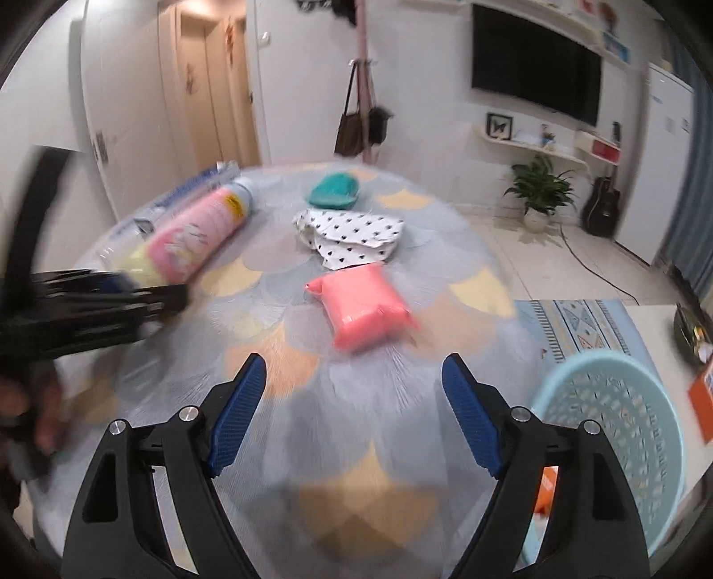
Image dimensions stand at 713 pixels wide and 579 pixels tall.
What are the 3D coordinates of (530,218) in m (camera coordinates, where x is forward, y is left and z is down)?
(1.601, -1.213, -0.505)

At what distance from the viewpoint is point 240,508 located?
0.296 ft

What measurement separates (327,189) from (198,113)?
10.277 feet

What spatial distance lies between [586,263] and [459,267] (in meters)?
1.921

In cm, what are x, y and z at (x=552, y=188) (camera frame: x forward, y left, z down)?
(138.1, -128.9, -67.6)

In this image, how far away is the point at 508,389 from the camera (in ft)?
0.433

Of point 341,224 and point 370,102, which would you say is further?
point 370,102

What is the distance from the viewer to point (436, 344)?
0.510ft

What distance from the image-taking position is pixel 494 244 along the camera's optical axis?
1551mm

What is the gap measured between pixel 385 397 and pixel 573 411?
1.077 ft

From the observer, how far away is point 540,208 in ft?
4.992

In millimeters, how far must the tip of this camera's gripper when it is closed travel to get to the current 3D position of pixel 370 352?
27

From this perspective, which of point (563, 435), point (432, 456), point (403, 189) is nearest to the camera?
point (563, 435)

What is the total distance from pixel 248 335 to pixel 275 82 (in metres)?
1.824

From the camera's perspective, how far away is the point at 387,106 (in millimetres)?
1392

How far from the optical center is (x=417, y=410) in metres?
0.127

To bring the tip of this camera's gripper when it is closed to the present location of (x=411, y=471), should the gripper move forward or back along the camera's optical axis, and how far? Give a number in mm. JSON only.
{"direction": "back", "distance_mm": 25}

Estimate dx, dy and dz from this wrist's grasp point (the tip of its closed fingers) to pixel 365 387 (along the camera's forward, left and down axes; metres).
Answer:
(0.010, -0.003, 0.015)

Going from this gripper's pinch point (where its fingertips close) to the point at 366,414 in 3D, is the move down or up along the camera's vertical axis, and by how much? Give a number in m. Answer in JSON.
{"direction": "down", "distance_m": 0.026}

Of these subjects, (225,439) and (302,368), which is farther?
(302,368)

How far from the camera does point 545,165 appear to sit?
146.9cm

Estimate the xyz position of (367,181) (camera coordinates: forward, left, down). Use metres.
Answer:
(0.332, -0.013, -0.139)

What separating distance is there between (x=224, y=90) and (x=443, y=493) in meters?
3.703

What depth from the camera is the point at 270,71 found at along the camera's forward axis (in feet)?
4.125

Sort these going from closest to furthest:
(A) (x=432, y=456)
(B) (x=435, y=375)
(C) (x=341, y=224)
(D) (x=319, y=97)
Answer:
(A) (x=432, y=456), (B) (x=435, y=375), (C) (x=341, y=224), (D) (x=319, y=97)

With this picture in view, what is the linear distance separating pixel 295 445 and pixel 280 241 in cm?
18.2

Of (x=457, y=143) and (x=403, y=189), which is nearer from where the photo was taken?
(x=403, y=189)
